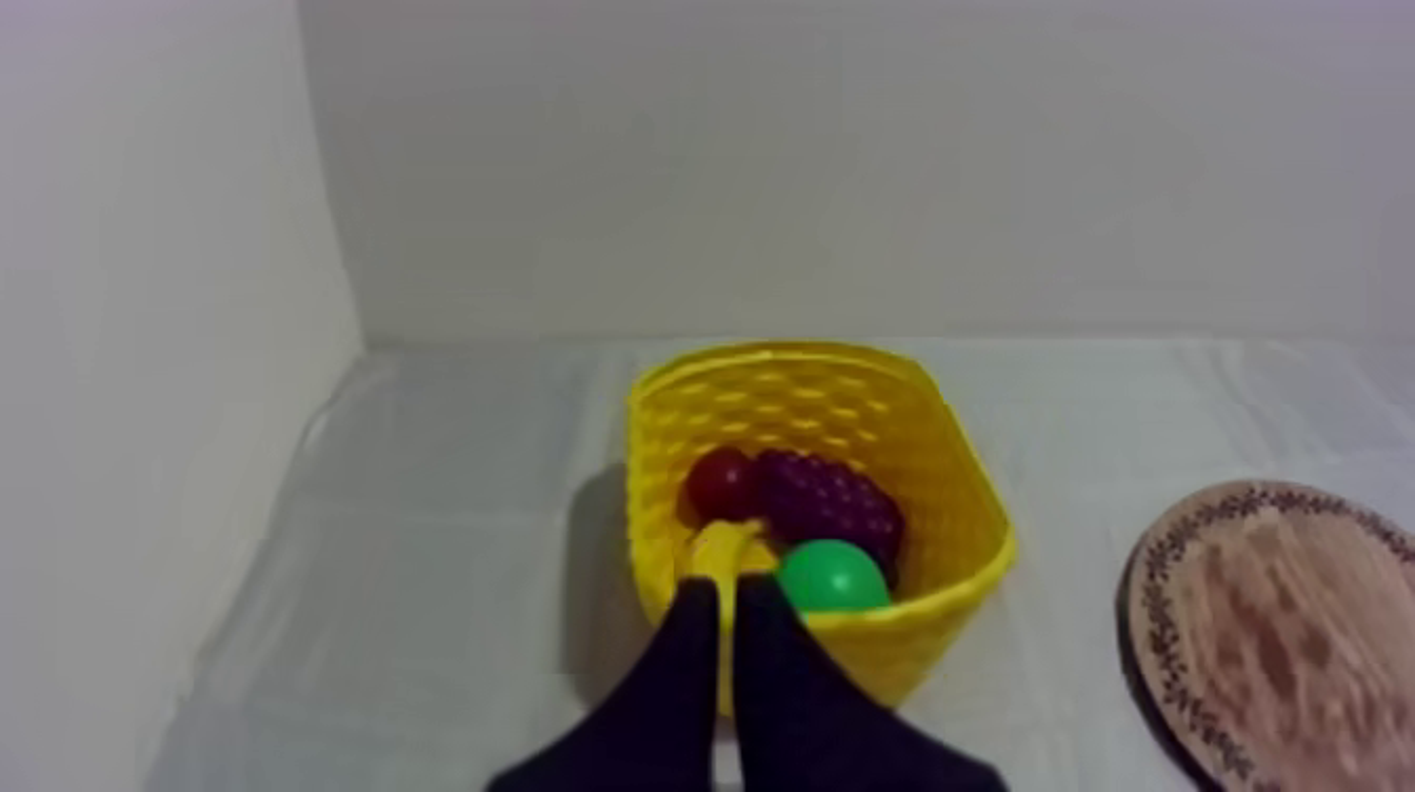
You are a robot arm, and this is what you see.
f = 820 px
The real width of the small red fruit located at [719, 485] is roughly 4.5 cm.
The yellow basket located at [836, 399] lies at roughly 53.3 cm from the camera.
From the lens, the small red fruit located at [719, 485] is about 51.8 cm away.
